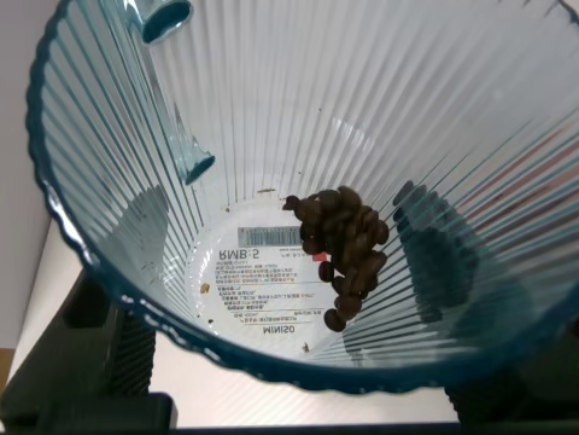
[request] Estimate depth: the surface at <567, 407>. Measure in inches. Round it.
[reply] roughly 3 inches
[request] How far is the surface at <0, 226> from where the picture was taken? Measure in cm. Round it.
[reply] roughly 30 centimetres
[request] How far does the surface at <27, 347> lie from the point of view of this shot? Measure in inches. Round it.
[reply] roughly 12 inches
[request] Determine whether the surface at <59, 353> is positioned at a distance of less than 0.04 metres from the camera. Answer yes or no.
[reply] no
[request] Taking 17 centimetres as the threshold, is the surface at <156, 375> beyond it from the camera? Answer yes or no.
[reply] yes
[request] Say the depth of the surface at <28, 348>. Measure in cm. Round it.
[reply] roughly 31 centimetres
